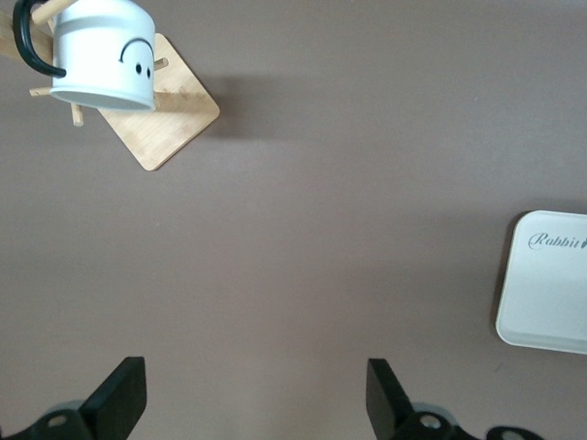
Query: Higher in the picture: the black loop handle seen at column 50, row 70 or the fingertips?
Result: the black loop handle seen at column 50, row 70
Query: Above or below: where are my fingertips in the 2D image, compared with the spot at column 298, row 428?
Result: above
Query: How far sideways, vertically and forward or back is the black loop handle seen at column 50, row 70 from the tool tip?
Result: left 178 mm, up 186 mm, forward 159 mm
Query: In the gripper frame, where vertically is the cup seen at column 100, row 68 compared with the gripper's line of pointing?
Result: up 193 mm
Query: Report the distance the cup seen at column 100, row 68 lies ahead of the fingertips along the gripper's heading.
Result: 174 mm
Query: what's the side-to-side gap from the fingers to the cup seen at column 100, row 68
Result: left 144 mm
